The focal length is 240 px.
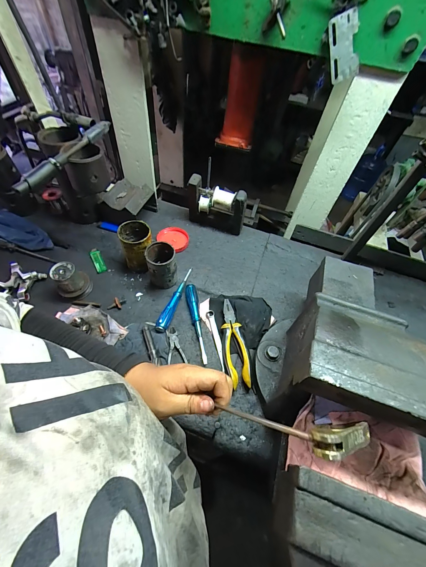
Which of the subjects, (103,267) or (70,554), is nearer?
(70,554)

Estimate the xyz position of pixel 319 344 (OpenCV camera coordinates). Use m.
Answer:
(0.119, 0.068, 0.271)

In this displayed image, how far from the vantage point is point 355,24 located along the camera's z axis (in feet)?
1.479

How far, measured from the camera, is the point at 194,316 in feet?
1.831

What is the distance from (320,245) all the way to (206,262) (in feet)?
1.179

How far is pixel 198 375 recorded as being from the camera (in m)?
0.258

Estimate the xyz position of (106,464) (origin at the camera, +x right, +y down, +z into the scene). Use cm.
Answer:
(-7.3, 12.5, 16.6)

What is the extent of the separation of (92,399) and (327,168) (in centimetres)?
78.4

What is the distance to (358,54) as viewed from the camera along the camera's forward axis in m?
0.477

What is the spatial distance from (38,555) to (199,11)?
2.600 ft

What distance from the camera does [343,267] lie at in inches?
19.69

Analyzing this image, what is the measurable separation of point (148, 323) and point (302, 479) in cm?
43.3

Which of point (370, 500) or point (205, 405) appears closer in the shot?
point (370, 500)

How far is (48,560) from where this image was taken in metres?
0.125

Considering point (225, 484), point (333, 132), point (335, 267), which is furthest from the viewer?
point (225, 484)

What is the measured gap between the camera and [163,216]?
76.9 cm

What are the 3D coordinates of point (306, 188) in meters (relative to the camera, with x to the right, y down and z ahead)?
(0.296, -0.300, 0.761)

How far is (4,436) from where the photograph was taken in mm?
137

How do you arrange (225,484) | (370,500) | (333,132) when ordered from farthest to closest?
(225,484), (333,132), (370,500)

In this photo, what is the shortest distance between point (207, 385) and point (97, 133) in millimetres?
610

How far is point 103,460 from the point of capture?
16.5cm

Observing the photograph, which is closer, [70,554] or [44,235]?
[70,554]

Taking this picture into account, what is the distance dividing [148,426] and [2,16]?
35.01 inches
